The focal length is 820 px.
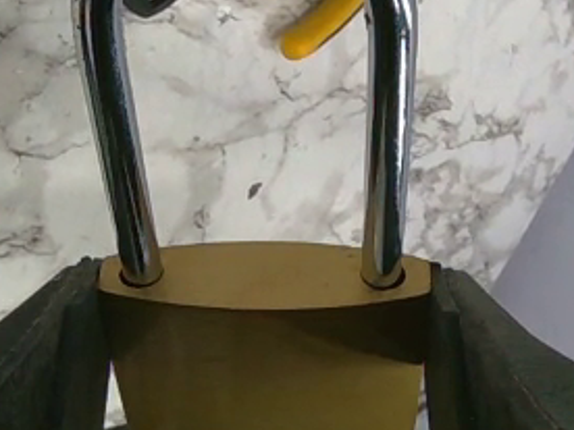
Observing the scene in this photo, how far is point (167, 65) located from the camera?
30.4 centimetres

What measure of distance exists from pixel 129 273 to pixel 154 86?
0.592 feet

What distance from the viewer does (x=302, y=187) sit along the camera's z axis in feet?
1.398

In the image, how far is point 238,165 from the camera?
0.373 metres

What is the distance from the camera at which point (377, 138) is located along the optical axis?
0.123 meters

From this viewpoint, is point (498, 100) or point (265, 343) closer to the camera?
point (265, 343)

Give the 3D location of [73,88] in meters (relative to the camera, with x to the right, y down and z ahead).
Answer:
(-0.073, -0.043, 0.278)

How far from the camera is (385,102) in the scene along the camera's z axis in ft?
0.393

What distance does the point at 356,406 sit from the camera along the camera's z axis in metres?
0.141

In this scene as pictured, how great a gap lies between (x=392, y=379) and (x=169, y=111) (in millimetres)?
202

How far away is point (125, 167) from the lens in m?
0.125

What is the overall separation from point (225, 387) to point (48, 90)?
6.57 inches

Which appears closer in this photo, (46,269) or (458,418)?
(458,418)

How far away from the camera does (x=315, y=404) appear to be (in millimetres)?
138

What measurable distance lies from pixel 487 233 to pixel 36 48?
0.508 meters

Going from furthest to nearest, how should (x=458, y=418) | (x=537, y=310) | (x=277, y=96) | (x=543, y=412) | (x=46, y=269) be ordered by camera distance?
(x=537, y=310) → (x=277, y=96) → (x=46, y=269) → (x=458, y=418) → (x=543, y=412)

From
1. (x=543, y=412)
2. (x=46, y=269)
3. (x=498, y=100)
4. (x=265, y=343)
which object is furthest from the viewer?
(x=498, y=100)

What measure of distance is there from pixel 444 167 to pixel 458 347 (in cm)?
44.8

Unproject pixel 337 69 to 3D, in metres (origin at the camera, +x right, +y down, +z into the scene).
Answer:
(0.025, -0.070, 0.390)

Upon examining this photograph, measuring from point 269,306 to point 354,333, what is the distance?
0.049 feet

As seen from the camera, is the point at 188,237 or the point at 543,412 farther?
the point at 188,237

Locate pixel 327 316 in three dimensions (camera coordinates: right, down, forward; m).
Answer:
(0.007, 0.016, 0.131)

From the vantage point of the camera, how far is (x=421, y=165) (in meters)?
0.519
